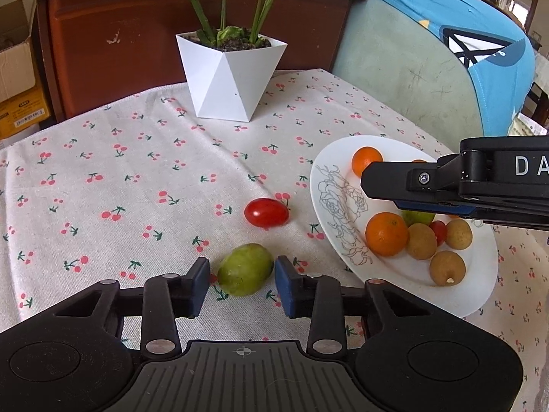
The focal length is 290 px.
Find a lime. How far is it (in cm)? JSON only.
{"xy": [244, 269], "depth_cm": 15.0}
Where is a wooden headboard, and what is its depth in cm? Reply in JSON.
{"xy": [111, 9], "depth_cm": 20.6}
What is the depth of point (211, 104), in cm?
27.7
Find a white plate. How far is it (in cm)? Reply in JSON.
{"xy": [344, 211], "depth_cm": 20.9}
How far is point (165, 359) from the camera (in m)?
0.056
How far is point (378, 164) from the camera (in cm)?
13.0
